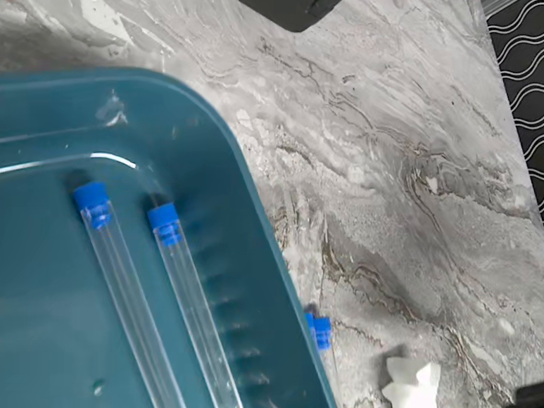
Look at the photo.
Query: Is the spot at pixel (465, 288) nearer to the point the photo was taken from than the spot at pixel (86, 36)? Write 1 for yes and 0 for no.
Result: 0
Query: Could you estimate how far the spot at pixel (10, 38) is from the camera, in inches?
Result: Roughly 9.8 inches.
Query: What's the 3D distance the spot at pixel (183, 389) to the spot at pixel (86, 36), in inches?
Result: Roughly 7.6 inches.
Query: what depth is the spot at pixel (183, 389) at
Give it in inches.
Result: Roughly 10.0 inches.
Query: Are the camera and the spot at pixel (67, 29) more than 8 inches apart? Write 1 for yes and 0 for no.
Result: 1
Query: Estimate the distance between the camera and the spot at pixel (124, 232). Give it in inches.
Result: Roughly 10.1 inches.
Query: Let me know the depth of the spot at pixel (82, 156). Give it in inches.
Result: Roughly 9.9 inches.
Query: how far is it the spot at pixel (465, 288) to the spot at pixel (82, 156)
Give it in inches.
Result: Roughly 15.5 inches.
